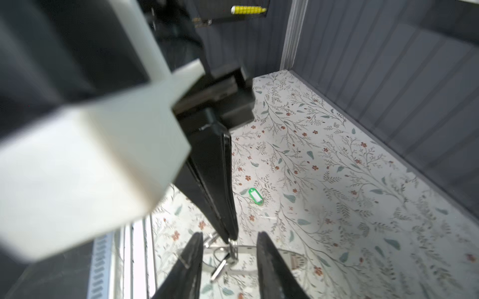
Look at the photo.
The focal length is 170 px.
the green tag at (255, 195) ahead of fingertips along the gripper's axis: 0.280 metres
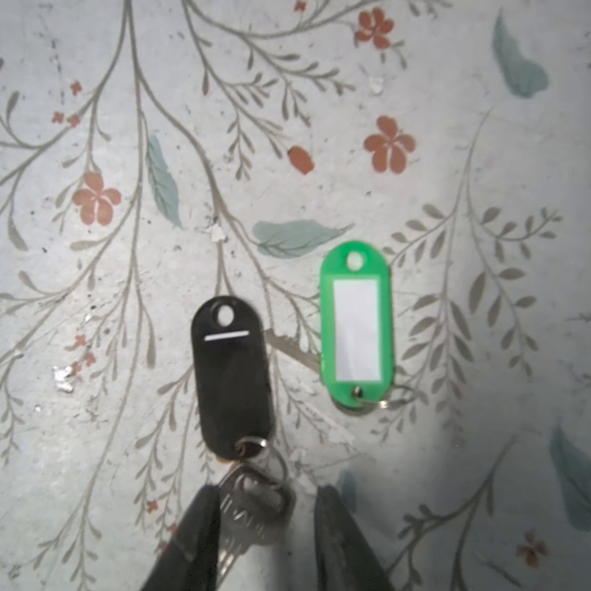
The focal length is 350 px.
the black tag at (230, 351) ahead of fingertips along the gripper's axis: 0.031 metres
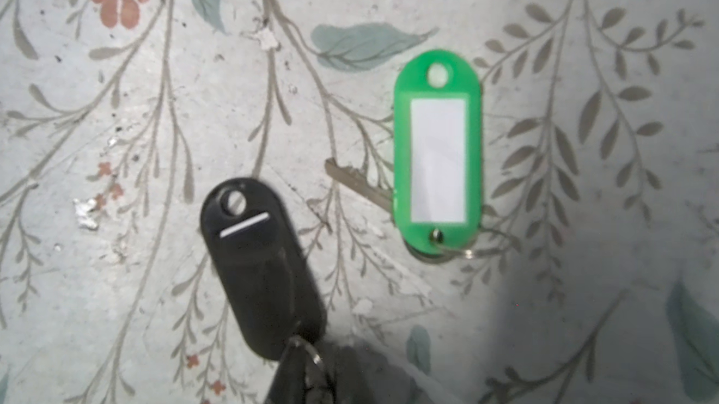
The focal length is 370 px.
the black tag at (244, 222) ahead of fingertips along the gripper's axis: 0.018 metres
